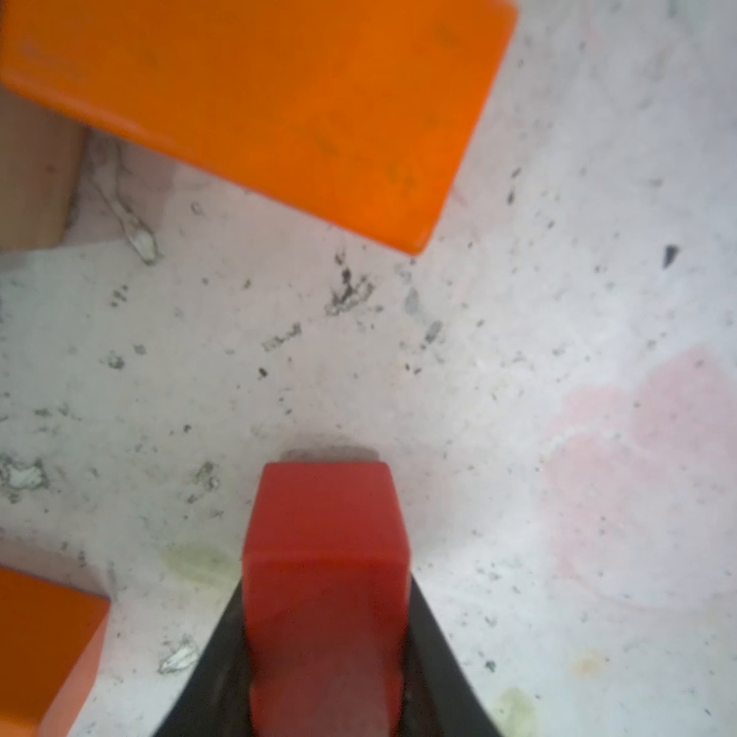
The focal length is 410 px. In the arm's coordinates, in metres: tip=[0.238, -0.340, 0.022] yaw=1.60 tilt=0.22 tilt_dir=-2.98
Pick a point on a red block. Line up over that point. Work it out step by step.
Red block: at (328, 556)
Where the gripper would land: (326, 593)
Gap right in the image ≈ 0.001 m
Gap up in the image ≈ 0.024 m
Image right, in the arm's axes = (cos(yaw), sin(yaw)) = (cos(1.60), sin(1.60)) = (-0.029, 1.000)
Image up, in the arm's axes = (-sin(yaw), cos(yaw)) = (-1.000, -0.029)
Move = gap right × image right + gap up × image up = 0.001 × (-0.029, 1.000) + 0.024 × (-1.000, -0.029) = (-0.024, 0.000) m
New position = tip + move = (0.238, -0.340) + (-0.024, 0.000) = (0.214, -0.340) m
Distance to move = √((-0.024)² + 0.000²) = 0.024 m
Lined up before the move (within 0.02 m)? 0.024 ≥ 0.02, so no
